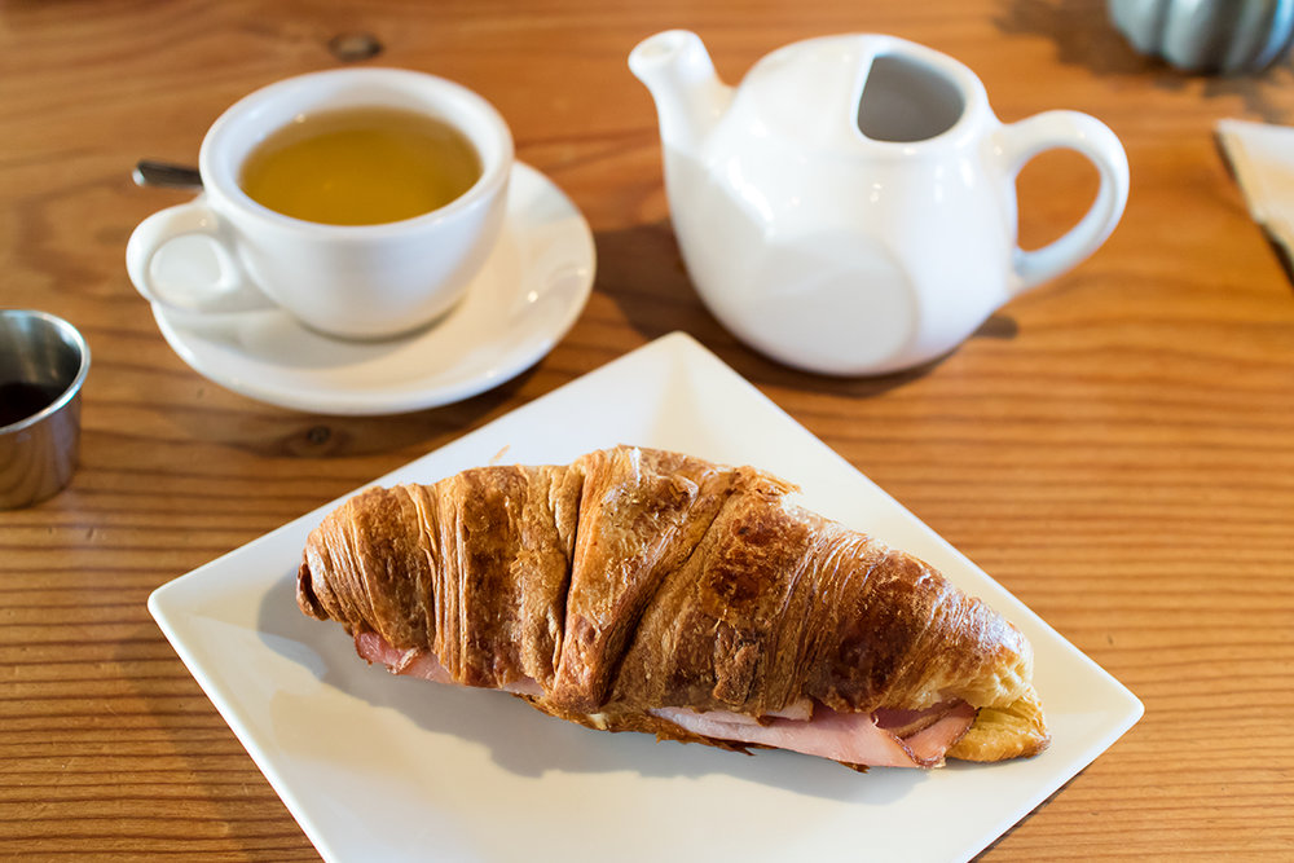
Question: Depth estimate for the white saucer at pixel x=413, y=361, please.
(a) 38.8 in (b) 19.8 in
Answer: b

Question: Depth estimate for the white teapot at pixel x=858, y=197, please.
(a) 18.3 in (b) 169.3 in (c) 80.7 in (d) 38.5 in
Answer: a

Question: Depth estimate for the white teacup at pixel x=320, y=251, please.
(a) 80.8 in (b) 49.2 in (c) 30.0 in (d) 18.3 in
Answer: d

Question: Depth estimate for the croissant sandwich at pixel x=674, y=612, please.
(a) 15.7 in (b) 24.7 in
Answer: a

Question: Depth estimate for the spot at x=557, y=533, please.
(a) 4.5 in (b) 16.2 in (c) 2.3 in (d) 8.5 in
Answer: b

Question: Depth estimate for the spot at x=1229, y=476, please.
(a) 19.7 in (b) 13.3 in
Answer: a

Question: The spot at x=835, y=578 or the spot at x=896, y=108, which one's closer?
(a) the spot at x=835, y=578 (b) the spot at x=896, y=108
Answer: a

